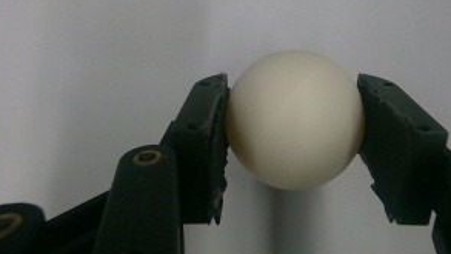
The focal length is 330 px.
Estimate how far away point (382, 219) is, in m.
0.13
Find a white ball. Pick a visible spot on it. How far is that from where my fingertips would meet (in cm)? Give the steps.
Where the fingertips would meet: at (293, 99), depth ≈ 11.2 cm
White ball: at (293, 122), depth ≈ 7.6 cm
Ahead = object depth − fingertip depth = 7.6 − 11.2 = -3.6 cm
Right of the fingertips ≈ -0.4 cm
Down from the fingertips ≈ 0.3 cm
Straight-line distance = √(ahead² + right² + down²) = √((-3.6)² + (-0.4)² + 0.3²) = 3.6 cm
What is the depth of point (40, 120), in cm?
14.0
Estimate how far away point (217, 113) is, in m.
0.08
